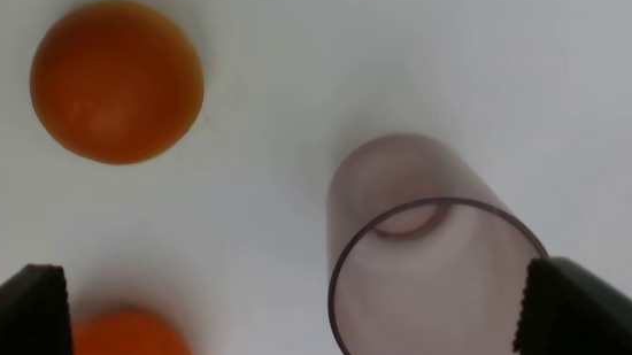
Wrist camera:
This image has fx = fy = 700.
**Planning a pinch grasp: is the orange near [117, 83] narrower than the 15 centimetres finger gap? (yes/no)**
yes

